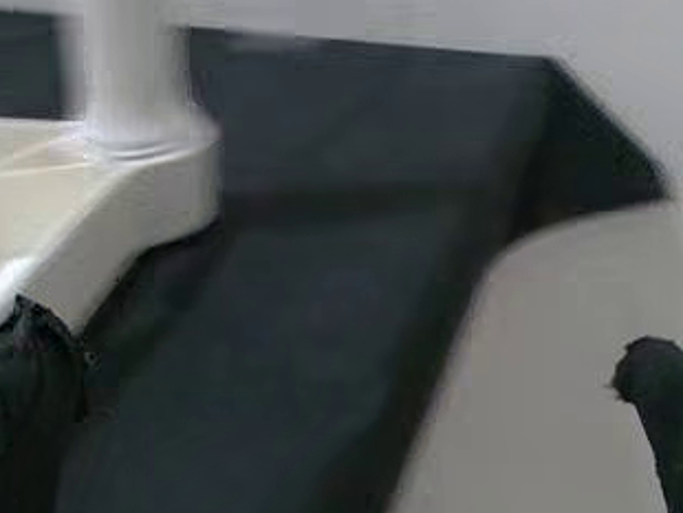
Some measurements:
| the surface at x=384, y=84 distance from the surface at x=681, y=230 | 18.6 cm |
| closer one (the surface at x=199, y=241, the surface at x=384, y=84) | The surface at x=199, y=241 |
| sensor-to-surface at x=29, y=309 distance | 9.6 cm |
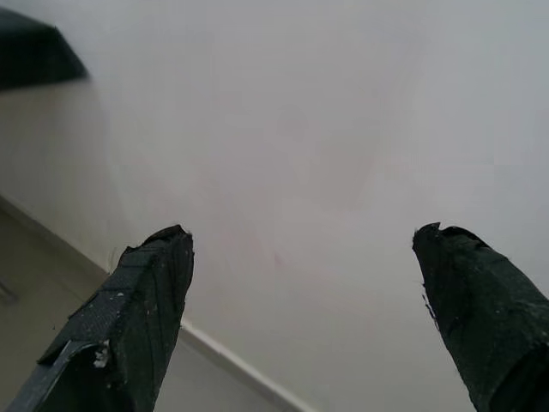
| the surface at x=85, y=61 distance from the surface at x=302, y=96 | 36.9 cm |
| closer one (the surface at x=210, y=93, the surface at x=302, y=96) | The surface at x=302, y=96 |
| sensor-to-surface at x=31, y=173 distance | 83.5 cm |
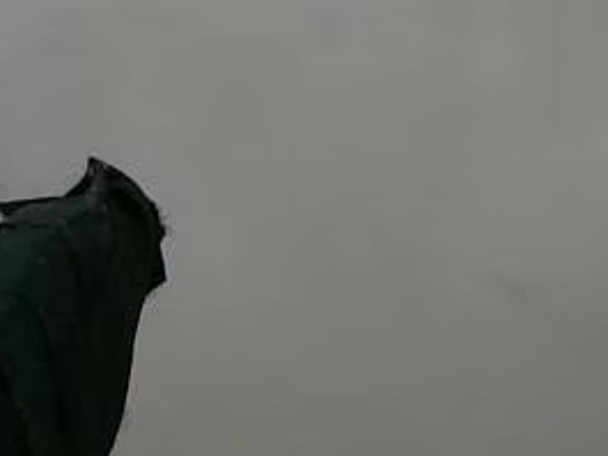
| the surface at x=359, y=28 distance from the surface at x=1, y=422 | 49.3 cm |
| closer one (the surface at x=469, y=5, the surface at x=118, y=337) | The surface at x=118, y=337 |
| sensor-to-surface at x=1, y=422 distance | 7.1 cm |
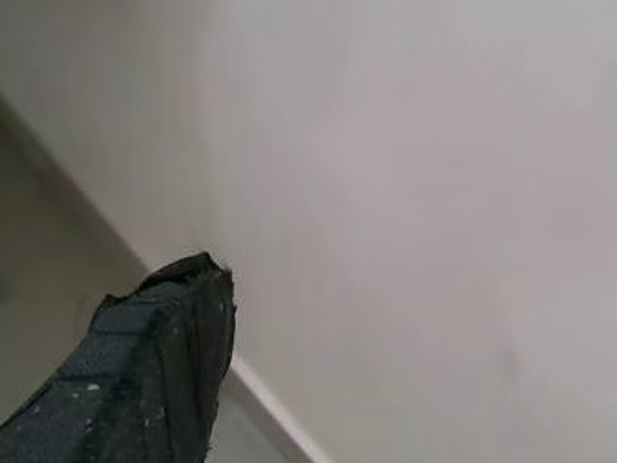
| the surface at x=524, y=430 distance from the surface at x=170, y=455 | 47.4 cm |
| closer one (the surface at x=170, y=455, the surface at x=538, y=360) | The surface at x=170, y=455 |
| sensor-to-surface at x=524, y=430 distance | 50.1 cm |
